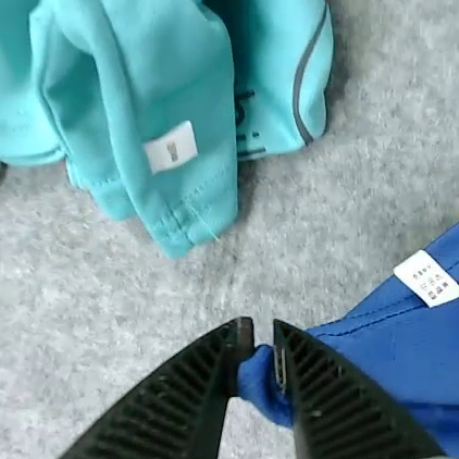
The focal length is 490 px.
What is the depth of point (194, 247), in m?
0.20
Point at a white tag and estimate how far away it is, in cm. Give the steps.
Position in the image: (169, 151)
Edges: (149, 160), (193, 137)
Apparent span = √((193 - 149)² + (160 - 137)²) = 50 px
Physical span ≈ 1.7 cm
Depth = focal length × physical span / apparent span = 490 × 1.7 / 50 = 16.7 cm
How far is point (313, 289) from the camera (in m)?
0.20
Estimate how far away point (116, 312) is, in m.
0.21
